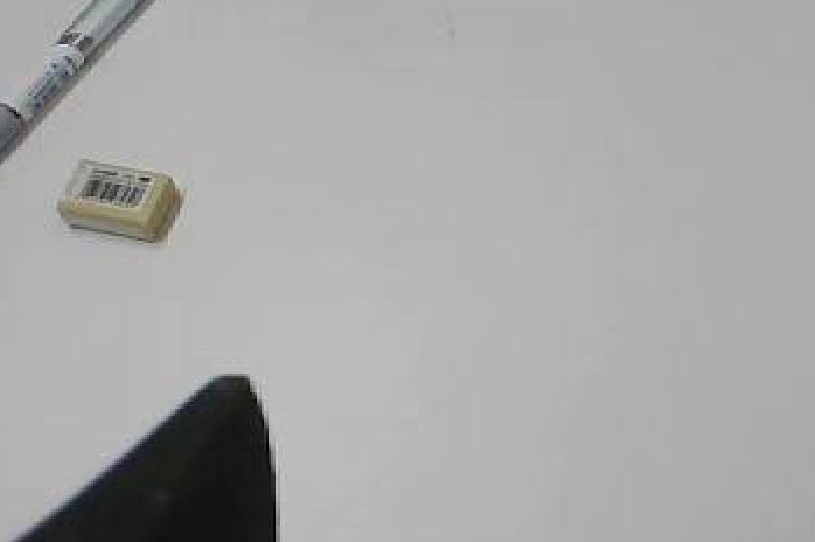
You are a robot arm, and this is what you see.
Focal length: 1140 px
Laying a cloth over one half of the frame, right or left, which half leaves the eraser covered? left
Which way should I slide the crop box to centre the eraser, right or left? left
